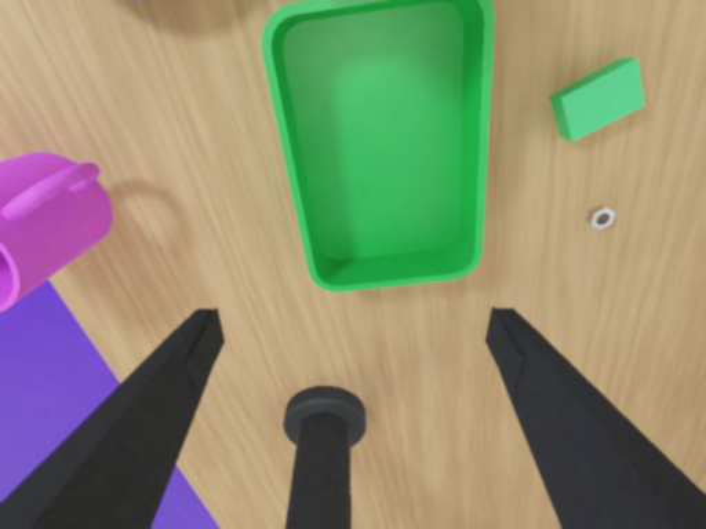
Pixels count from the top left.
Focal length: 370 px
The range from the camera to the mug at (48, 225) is 9 inches.
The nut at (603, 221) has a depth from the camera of 12 inches.
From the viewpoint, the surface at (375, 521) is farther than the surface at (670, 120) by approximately 10 inches.
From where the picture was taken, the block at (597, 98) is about 9 inches away.
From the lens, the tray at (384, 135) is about 10 inches away.
